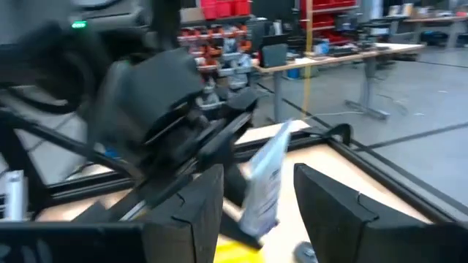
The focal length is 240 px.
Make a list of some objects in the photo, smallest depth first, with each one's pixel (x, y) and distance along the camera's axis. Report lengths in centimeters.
wooden workbench: [280, 243], 39.2 cm
red storage bin: [210, 12], 195.1 cm
wooden workbench: [364, 106], 287.6 cm
red storage bin: [324, 20], 475.5 cm

